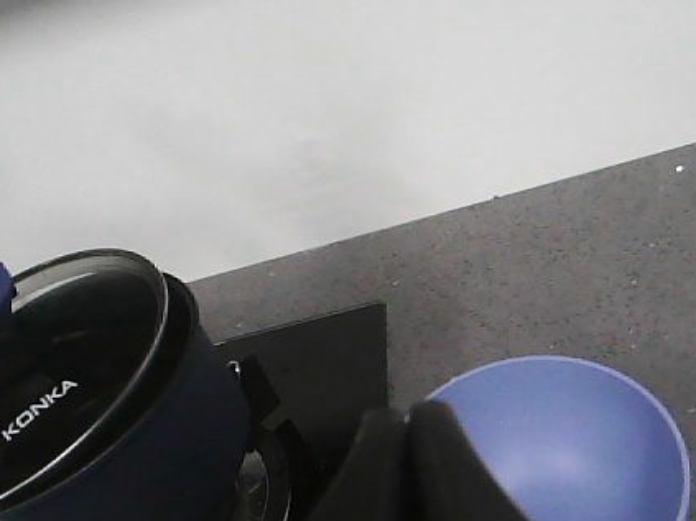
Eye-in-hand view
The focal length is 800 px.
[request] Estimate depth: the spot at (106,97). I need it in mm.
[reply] Looks like 631 mm.
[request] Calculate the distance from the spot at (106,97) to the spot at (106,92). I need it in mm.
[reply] About 4 mm, straight-line.
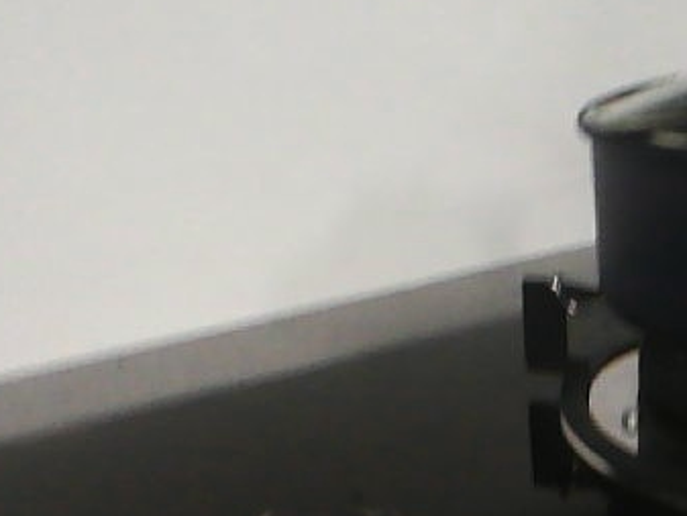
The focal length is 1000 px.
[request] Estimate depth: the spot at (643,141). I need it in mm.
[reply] Looks like 362 mm.
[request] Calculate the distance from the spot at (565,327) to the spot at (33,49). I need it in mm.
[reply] About 313 mm, straight-line.
